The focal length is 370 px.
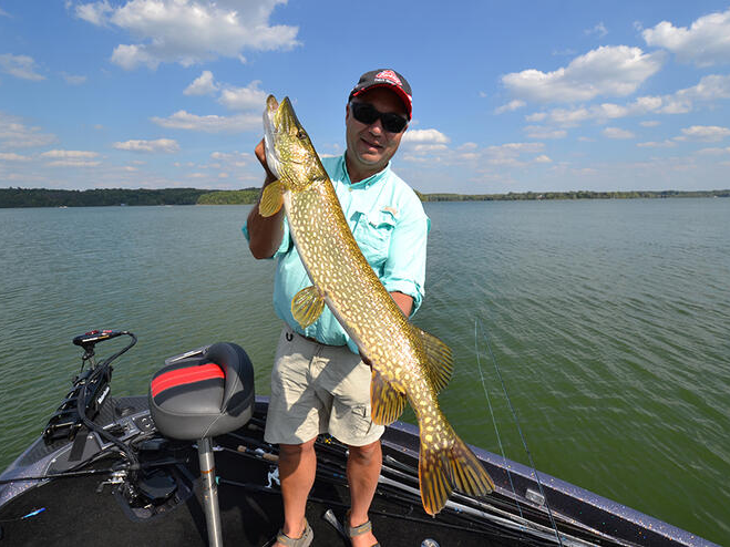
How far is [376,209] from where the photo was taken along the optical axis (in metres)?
2.35

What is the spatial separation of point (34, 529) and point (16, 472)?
58 cm

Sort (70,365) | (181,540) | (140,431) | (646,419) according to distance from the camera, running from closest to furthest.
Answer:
(181,540) < (140,431) < (646,419) < (70,365)

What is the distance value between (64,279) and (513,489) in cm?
1772

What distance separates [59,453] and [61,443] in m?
0.14

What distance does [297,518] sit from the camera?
2525 mm

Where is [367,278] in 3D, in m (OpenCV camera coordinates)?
(0.01, 0.03, 2.13)

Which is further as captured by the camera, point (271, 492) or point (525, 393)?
point (525, 393)

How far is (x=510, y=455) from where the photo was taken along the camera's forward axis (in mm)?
5849

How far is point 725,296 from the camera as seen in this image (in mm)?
11531

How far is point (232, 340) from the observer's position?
9.51m

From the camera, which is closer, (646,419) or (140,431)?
(140,431)

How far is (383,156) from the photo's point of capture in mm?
2314

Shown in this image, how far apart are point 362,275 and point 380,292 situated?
0.15 metres

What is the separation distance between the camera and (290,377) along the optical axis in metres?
2.39

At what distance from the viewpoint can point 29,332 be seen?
9.87 meters

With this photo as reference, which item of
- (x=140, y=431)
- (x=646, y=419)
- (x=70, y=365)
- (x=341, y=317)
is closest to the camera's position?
(x=341, y=317)

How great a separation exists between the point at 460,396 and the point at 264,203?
625 cm

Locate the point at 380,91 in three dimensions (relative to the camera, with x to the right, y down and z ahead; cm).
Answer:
(10, -112, 229)

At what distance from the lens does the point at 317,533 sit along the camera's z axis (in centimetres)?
270

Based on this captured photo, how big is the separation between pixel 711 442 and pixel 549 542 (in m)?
5.33

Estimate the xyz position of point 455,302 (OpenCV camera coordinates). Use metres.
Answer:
(3.03, 0.97, 12.31)

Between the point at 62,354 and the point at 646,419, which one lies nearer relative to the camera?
the point at 646,419
